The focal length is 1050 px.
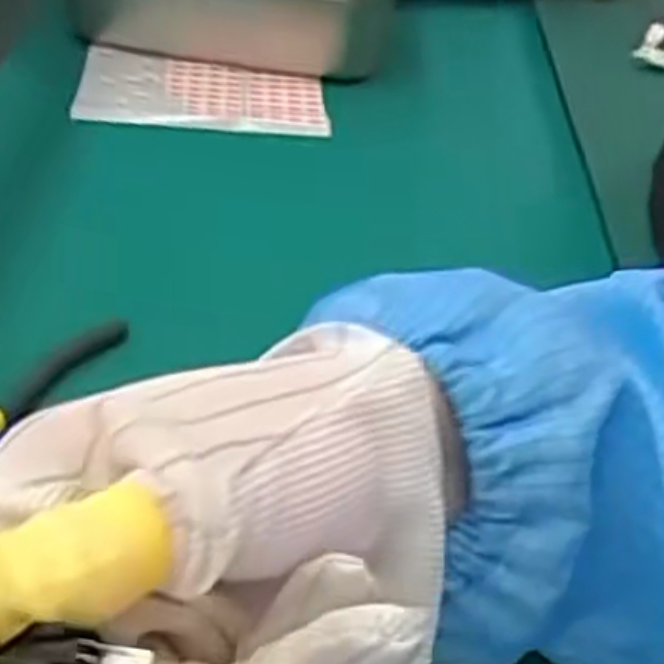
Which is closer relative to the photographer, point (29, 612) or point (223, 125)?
point (29, 612)

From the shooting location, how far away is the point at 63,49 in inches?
26.87

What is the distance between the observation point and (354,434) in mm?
206

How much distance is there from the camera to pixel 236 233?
0.701 m

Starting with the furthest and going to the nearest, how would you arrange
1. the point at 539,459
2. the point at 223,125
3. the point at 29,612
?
the point at 223,125 → the point at 539,459 → the point at 29,612

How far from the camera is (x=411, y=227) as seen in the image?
68.5 cm

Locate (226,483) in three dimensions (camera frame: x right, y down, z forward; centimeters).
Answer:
(-1.8, 2.6, 18.4)

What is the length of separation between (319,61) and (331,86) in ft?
0.061

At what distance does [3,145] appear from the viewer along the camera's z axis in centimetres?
68.7

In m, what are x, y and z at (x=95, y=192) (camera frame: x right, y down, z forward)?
(-0.157, -0.093, 0.700)

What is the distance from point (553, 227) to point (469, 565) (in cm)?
43.1

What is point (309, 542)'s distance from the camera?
199mm

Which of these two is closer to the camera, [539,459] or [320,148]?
[539,459]

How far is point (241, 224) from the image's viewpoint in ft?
2.279

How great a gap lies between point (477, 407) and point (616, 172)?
0.442 meters

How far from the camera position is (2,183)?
2.336 ft

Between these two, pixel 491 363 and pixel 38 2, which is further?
pixel 38 2

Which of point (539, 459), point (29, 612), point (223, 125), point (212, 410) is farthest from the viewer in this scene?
point (223, 125)

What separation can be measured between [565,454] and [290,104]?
0.474 meters

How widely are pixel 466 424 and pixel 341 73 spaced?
0.504 metres

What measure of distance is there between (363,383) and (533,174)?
18.19 inches

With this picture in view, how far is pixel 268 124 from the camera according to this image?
634 millimetres

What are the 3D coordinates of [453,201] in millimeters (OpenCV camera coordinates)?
(77, -83, 668)
